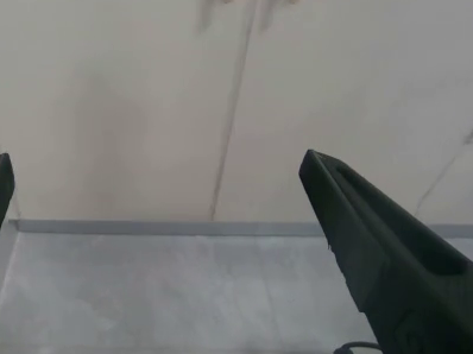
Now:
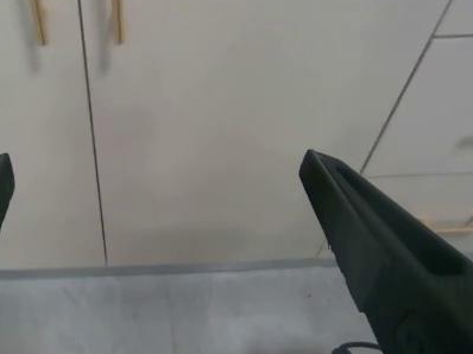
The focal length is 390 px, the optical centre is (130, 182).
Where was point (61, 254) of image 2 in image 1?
[174, 209]
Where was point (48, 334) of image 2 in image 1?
[152, 284]
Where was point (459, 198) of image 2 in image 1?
out of view
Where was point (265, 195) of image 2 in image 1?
[369, 158]
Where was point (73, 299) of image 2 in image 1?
[171, 256]
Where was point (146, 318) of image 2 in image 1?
[240, 274]
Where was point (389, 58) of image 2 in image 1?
out of view
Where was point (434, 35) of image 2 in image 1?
out of view
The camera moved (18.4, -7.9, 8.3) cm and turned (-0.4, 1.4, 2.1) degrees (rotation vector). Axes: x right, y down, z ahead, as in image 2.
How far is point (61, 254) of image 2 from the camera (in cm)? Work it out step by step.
In image 1: (174, 209)
Lens distortion: small
With the camera's turn undone = (174, 209) rotated by (0.4, -1.4, -2.1) degrees = (165, 205)
Disparity in x = 165 - 61 = 104 px
Pixels from centre = 165 - 130 = 35 px
Depth = (focal length * move right - pixels from centre * move ahead) / disparity = (390 * 18.4 - 35 * 8.3) / 104 = (7176 - 290.5) / 104 = 6885.5 / 104 = 66.2 cm
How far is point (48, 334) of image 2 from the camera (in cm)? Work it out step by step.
In image 1: (152, 284)
Lens distortion: small
With the camera's turn undone = (152, 284) rotated by (0.4, -1.4, -2.1) degrees = (146, 280)
Disparity in x = 146 - 48 = 98 px
Pixels from centre = 146 - 130 = 16 px
Depth = (focal length * move right - pixels from centre * move ahead) / disparity = (390 * 18.4 - 16 * 8.3) / 98 = (7176 - 132.8) / 98 = 7043.2 / 98 = 71.9 cm
